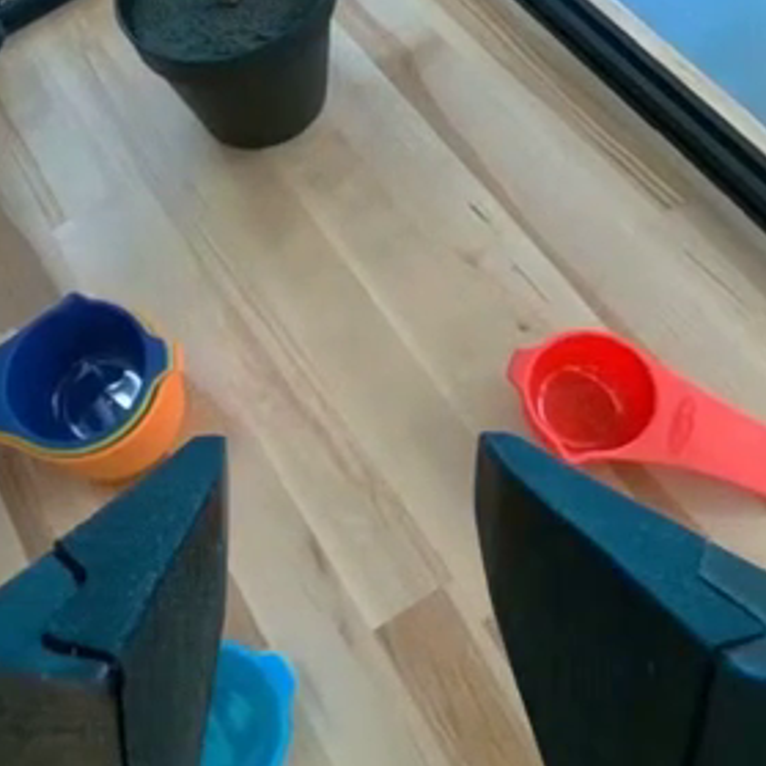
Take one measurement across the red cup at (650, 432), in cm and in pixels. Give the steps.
Physical size ≈ 11.1 cm
Edges: (518, 353), (741, 487)
Size in pixels = √((741 - 518)² + (487 - 353)²) = 260 px
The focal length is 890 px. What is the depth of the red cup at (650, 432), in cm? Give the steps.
Distance from the camera = focal length × physical size / size in pixels = 890 × 11.1 / 260 = 38.0 cm
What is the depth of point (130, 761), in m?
0.061
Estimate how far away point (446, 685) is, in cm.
38.8
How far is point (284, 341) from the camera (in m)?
0.478
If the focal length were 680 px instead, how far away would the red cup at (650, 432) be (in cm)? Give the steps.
Distance from the camera = focal length × physical size / size in pixels = 680 × 11.1 / 260 = 29.0 cm
